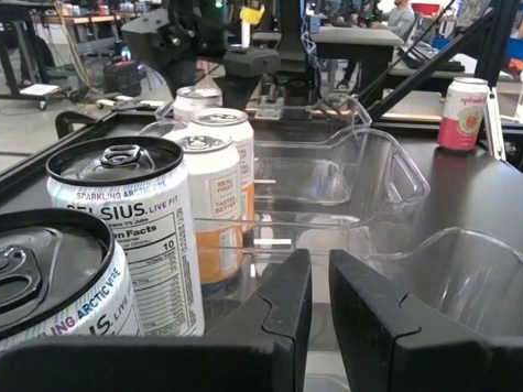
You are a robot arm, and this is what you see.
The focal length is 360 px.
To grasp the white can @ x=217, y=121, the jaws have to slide left.
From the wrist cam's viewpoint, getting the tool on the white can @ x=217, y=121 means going up.
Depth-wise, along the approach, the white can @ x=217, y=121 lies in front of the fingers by 18.1 centimetres.
